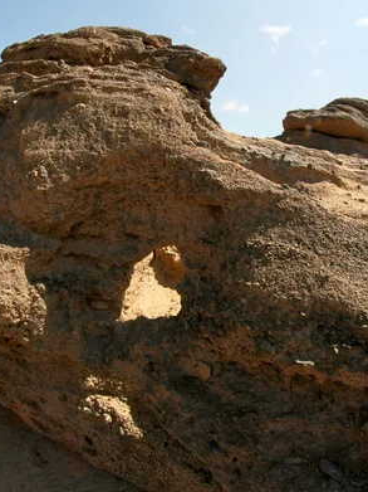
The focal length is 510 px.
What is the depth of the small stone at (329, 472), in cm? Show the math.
Endpoints: (319, 462), (343, 479)
True span: about 15.8 cm
Span in the image = sqrt((343 - 319)^2 + (479 - 462)^2) = 29 px
Distance from the camera = focal length * true span / span in the image = 510 * 15.8 / 29 = 277.9 cm
